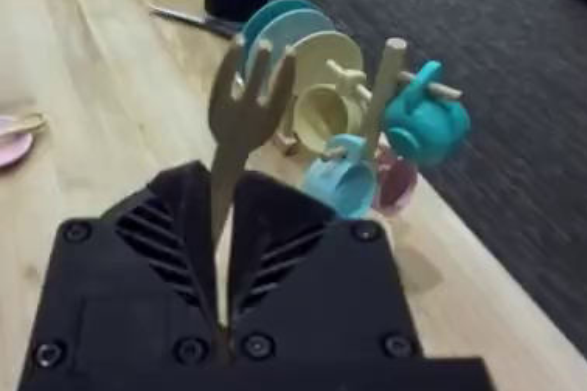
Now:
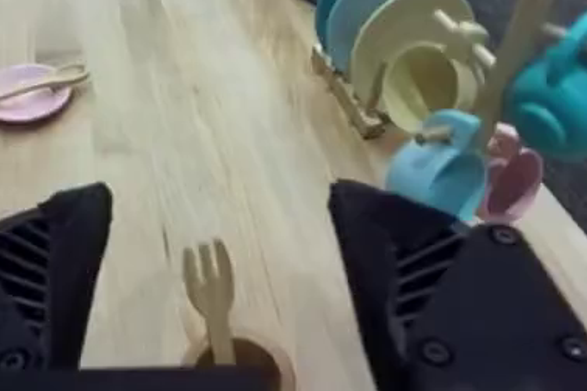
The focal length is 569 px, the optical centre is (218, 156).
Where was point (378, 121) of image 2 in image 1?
[294, 140]
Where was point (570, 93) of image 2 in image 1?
[421, 119]
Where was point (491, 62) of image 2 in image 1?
[369, 97]
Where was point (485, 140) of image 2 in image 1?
[371, 152]
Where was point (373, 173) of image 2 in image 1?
[293, 182]
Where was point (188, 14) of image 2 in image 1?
[125, 58]
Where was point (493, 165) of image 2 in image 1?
[380, 170]
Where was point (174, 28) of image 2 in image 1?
[114, 72]
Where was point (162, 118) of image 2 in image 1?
[115, 153]
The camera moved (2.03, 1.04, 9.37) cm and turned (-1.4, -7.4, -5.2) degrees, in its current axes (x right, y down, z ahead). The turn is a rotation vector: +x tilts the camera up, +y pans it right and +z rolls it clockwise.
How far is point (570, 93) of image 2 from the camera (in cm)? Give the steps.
Same point in image 1: (421, 119)
Lens distortion: small
Without the rotation = (421, 119) rotated by (1.4, 7.4, 5.2) degrees = (512, 126)
Parallax in x = 512 − 570 = -58 px
Pixels from centre = 512 − 218 = 294 px
Depth = (focal length × move right − pixels from centre × move ahead) ÷ parallax = (569 × 2.03 − 294 × 9.37) ÷ (-58) = (1155.07 − 2754.78) ÷ (-58) = -1599.71 ÷ (-58) = 27.6 cm
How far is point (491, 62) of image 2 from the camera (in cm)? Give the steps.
Same point in image 1: (369, 97)
Lens distortion: small
Without the rotation = (369, 97) rotated by (1.4, 7.4, 5.2) degrees = (457, 98)
Parallax in y = 98 − 62 = 36 px
Pixels from centre = 98 − 156 = -58 px
Depth = (focal length × move down − pixels from centre × move ahead) ÷ parallax = (569 × 1.04 − (-58) × 9.37) ÷ 36 = (591.76 − (-543.46)) ÷ 36 = 1135.22 ÷ 36 = 31.5 cm
